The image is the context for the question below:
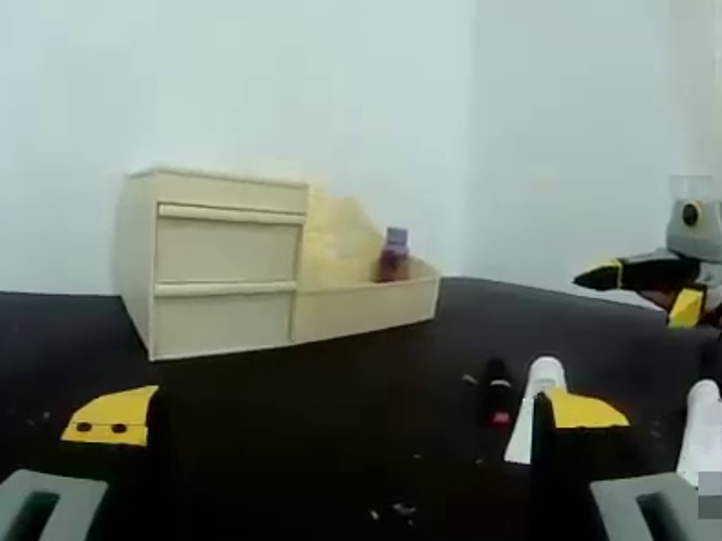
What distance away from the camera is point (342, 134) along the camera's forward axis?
0.598 metres

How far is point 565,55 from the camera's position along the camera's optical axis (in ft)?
2.122

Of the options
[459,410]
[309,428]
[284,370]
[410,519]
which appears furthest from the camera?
[284,370]

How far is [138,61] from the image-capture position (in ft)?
1.201

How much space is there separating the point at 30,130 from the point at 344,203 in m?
0.455

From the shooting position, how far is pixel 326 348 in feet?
1.167

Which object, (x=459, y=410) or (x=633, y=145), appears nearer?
(x=459, y=410)

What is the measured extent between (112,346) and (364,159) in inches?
19.46

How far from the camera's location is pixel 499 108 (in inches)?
30.80

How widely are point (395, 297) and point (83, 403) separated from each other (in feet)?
1.079

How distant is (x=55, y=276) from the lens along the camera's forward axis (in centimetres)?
35.7

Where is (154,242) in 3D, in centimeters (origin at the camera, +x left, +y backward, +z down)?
(14.8, -25.1, -1.7)

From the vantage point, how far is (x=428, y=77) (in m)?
0.704

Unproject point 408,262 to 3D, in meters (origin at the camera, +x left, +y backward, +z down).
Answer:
(-0.062, -0.501, -0.010)

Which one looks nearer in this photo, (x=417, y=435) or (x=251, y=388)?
(x=417, y=435)

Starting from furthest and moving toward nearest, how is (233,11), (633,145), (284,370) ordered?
(633,145) > (233,11) > (284,370)

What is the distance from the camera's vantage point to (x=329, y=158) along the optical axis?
0.591 m

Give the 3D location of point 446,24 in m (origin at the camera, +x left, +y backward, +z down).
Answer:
(-0.200, -0.720, -0.537)

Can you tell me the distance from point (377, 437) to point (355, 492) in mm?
53

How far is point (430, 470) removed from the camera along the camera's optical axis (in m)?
0.181

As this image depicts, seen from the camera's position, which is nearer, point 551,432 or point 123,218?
point 551,432

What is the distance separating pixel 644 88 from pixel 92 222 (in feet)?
3.068

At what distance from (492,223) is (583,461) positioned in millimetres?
812
